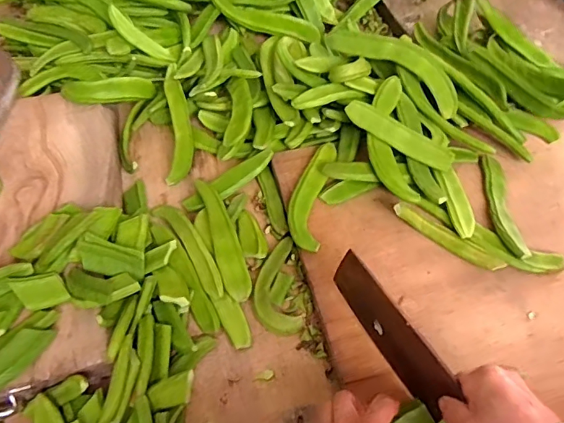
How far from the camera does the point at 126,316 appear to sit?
491mm

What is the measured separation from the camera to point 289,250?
1.947 feet

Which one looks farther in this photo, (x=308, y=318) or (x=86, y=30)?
(x=86, y=30)

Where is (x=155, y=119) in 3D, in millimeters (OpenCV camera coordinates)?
(-209, -153, 759)

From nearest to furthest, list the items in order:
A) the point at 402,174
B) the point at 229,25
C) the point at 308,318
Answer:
the point at 308,318 → the point at 402,174 → the point at 229,25

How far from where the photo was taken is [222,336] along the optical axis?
20.88 inches

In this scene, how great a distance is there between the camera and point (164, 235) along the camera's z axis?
0.603 metres

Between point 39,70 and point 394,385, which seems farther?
point 39,70

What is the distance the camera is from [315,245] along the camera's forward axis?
1.878ft

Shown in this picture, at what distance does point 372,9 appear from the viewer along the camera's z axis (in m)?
0.936

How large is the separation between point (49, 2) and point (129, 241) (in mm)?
518

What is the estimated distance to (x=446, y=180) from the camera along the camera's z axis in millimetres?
603

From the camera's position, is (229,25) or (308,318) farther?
(229,25)

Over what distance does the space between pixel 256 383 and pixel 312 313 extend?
0.338ft

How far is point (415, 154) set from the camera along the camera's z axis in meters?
0.616

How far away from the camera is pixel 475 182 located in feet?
2.104

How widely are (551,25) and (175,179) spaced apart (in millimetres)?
764

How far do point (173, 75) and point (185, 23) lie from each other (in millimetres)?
145

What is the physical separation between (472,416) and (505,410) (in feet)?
0.083

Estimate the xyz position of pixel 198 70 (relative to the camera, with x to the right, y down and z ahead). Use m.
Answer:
(-0.133, -0.224, 0.731)

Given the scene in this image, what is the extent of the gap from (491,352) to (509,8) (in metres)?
0.730

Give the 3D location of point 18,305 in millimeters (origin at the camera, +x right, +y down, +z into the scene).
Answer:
(-284, 101, 495)

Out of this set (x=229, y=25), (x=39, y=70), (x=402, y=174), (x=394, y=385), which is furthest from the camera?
(x=229, y=25)
